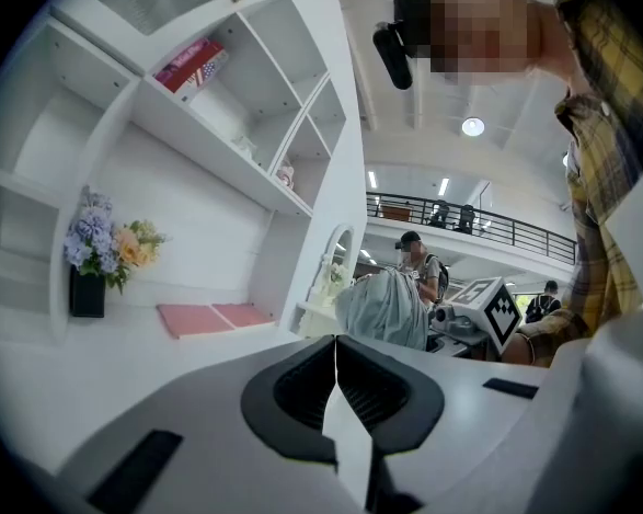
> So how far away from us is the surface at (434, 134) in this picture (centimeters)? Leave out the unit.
352.2
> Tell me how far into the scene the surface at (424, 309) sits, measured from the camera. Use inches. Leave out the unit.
6.0
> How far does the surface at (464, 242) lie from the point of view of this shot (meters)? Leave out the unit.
3.078
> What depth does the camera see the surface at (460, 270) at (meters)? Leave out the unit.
3.995
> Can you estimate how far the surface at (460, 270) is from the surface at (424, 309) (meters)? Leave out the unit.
5.574
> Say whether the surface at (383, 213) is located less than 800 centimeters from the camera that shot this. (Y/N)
Y
